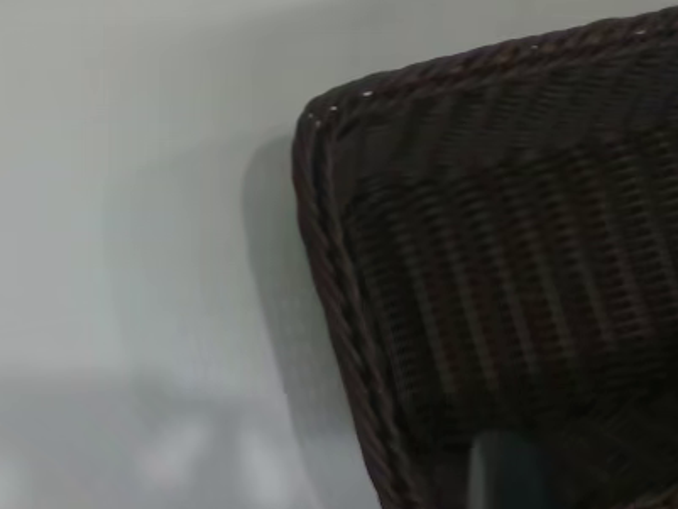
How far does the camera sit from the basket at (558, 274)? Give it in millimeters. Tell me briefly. Estimated at 511 mm.
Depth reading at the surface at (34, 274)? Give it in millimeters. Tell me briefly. Close to 474 mm.
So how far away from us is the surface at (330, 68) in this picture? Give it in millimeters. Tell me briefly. It's roughly 520 mm from the lens.
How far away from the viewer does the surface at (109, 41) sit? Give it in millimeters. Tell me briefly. It's 499 mm away.
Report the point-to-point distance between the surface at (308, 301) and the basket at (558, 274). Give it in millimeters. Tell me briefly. 123 mm
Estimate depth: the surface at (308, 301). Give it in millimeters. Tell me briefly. Its depth is about 497 mm.
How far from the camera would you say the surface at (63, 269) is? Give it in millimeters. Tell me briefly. 477 mm.
